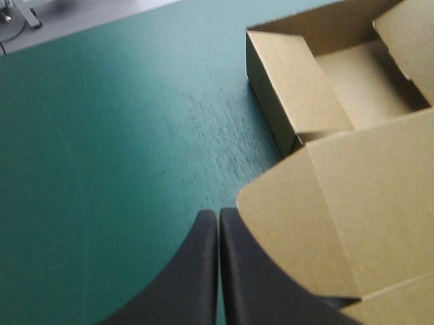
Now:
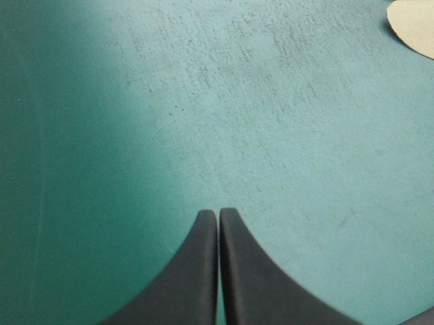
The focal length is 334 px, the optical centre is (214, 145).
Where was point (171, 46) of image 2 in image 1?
[202, 135]
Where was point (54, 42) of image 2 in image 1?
[98, 130]
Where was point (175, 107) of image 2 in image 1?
[206, 198]
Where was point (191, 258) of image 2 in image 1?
on the gripper
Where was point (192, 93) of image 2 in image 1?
[222, 184]
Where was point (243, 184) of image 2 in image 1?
hidden
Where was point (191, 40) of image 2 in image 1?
[221, 129]
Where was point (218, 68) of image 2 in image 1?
[246, 159]
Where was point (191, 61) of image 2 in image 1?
[221, 151]
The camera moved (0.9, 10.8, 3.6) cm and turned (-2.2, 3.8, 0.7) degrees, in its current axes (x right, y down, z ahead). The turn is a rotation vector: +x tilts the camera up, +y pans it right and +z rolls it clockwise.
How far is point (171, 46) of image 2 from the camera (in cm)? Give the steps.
In image 1: (202, 135)
Lens distortion: small
Corrected for the turn = (202, 135) rotated by (2.2, -3.8, -0.7) degrees = (179, 122)
Disparity in y = 122 - 46 = 76 px
Pixels from centre = 122 - 145 = -23 px
Depth = (focal length · move down - pixels from centre · move ahead) / disparity = (334 · 10.8 - (-23) · 3.6) / 76 = (3607.2 - (-82.8)) / 76 = 3690 / 76 = 48.6 cm
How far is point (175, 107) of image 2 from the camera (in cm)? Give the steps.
In image 1: (206, 198)
Lens distortion: small
Corrected for the turn = (206, 198) rotated by (2.2, -3.8, -0.7) degrees = (184, 185)
Disparity in y = 185 - 107 = 78 px
Pixels from centre = 185 - 145 = 40 px
Depth = (focal length · move down - pixels from centre · move ahead) / disparity = (334 · 10.8 - 40 · 3.6) / 78 = (3607.2 - 144) / 78 = 3463.2 / 78 = 44.4 cm
